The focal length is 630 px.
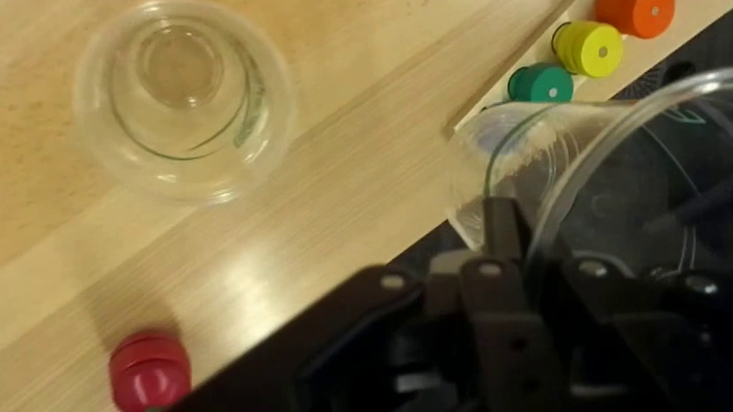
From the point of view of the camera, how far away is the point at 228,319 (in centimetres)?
46.3

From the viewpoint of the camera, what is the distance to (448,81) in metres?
0.449

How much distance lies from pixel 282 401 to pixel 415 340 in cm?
3.6

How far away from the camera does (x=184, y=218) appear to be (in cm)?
42.8

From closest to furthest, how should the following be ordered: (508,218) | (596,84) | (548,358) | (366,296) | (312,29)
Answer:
(548,358), (366,296), (508,218), (312,29), (596,84)

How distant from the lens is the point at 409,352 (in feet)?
0.404

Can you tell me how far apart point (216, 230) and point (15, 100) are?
0.456 ft

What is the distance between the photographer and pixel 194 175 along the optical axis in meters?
0.421

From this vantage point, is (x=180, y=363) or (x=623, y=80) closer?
(x=180, y=363)

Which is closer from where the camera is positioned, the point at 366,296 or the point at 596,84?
the point at 366,296

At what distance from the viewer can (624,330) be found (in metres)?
0.101

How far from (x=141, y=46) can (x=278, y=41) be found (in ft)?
0.263

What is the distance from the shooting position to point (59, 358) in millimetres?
436

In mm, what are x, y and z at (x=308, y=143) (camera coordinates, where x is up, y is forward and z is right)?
(43, 435, -39)

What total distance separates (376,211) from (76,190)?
0.198 m

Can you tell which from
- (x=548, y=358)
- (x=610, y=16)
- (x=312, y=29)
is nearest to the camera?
(x=548, y=358)

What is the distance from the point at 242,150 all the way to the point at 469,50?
0.173 meters

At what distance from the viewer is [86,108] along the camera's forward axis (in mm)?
385

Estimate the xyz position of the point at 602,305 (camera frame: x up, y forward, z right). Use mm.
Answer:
(-19, 116, 45)

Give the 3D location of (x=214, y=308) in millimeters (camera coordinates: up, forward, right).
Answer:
(-73, 457, -108)

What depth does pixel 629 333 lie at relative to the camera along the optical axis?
0.100m

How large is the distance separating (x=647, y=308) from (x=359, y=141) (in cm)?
34.2
